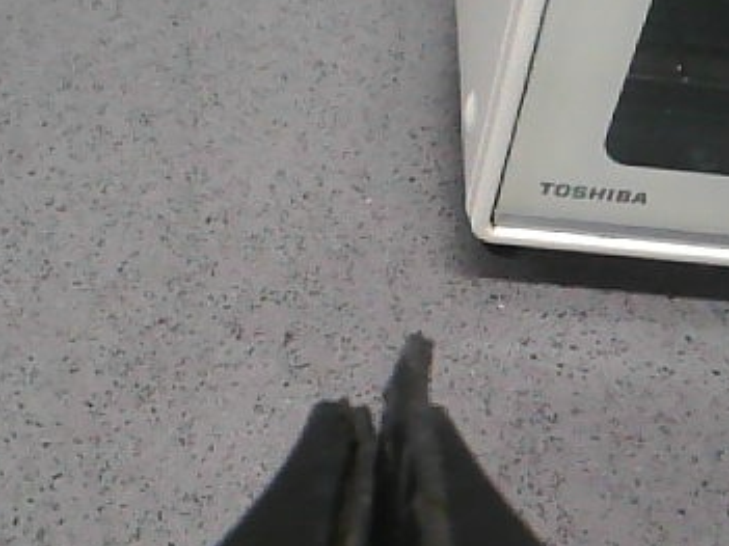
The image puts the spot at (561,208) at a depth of 38.1 centimetres.
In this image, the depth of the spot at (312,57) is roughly 51.6 centimetres.
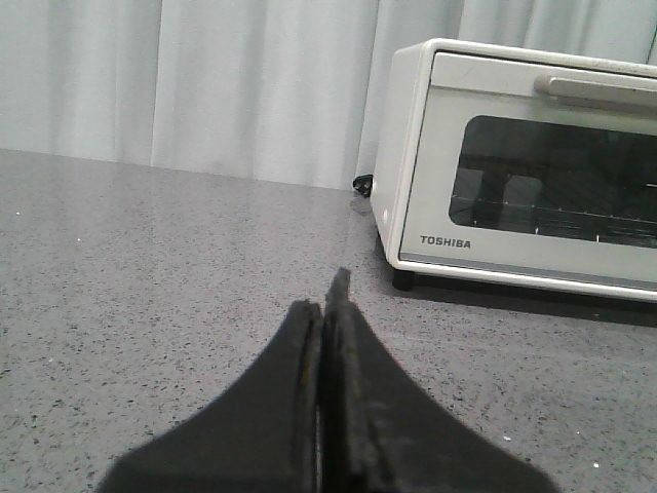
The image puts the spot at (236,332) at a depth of 33.5 centimetres.
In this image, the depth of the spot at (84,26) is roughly 70.5 centimetres.
